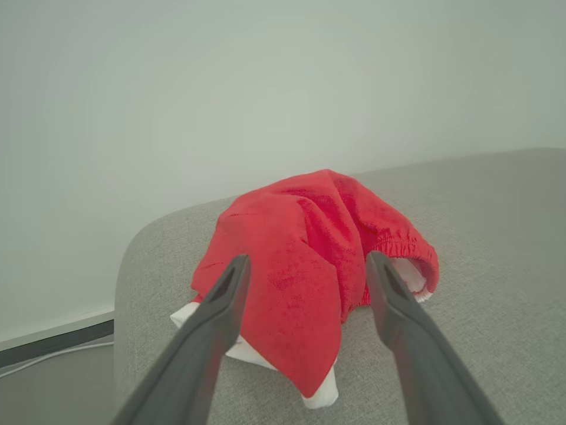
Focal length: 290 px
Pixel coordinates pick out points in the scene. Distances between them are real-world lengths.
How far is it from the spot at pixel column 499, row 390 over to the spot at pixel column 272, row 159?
Roughly 55.3 cm
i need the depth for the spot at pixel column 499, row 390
Roughly 14.4 cm
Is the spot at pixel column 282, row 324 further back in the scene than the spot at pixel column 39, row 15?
No
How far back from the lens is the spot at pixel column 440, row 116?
Roughly 75.1 cm
